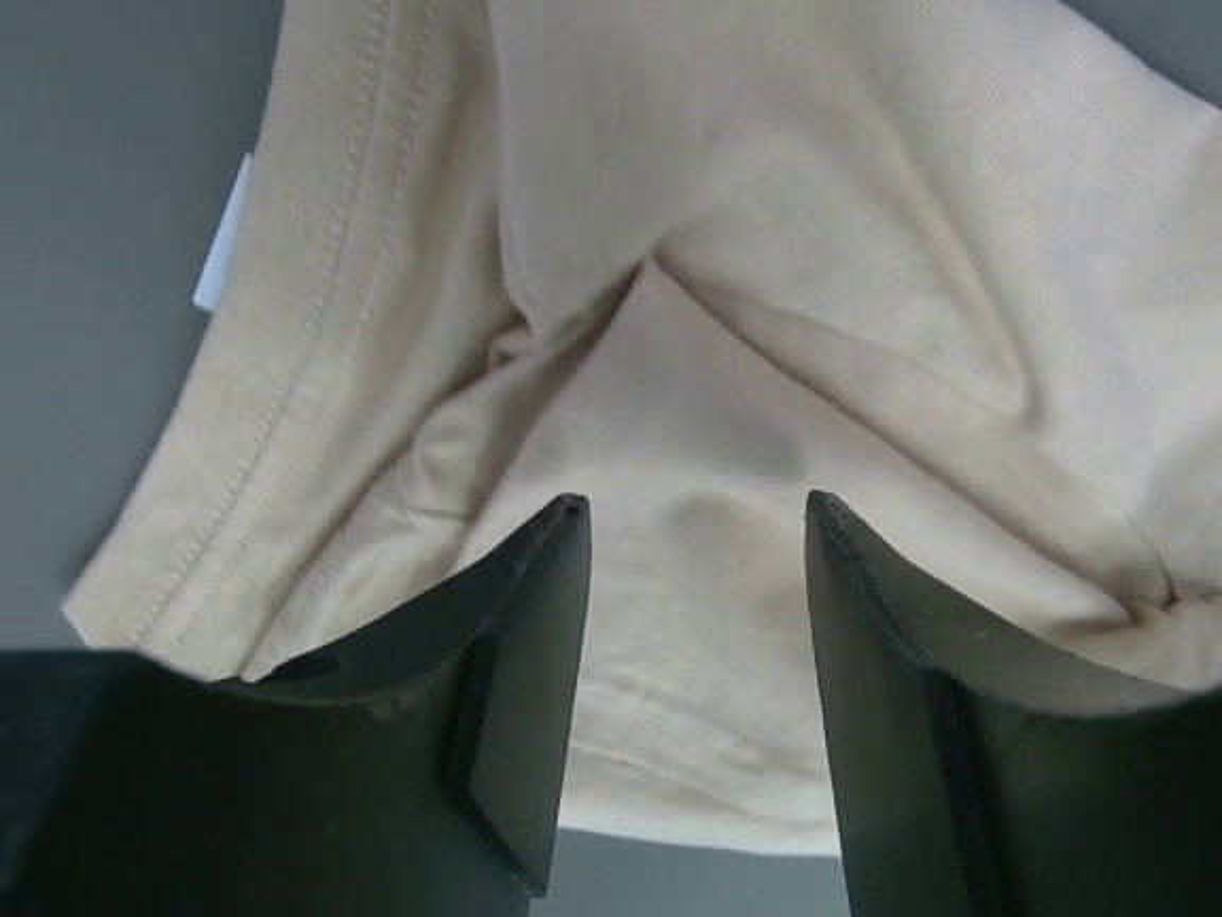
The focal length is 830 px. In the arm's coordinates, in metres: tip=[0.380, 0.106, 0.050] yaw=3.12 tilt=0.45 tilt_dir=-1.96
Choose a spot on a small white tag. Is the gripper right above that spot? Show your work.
Small white tag: pixel (223, 249)
Going straight down, the gripper lands at: (680, 467)
Offset right in the image ~ -0.081 m
Offset up in the image ~ 0.044 m
Image right, in the arm's axes = (cos(yaw), sin(yaw)) = (cos(3.12), sin(3.12)) = (-1.000, 0.022)
Image up, in the arm's axes = (-sin(yaw), cos(yaw)) = (-0.022, -1.000)
Move = offset right * image right + offset up * image up = -0.081 * (-1.000, 0.022) + 0.044 * (-0.022, -1.000) = (0.080, -0.046) m
Goal = tip + move = (0.380, 0.106) + (0.080, -0.046) = (0.460, 0.060) m
Distance to move = sqrt(0.080**2 + (-0.046)**2) = 0.092 m
Lined up (within 0.02 m)? 0.092 >= 0.02, so no
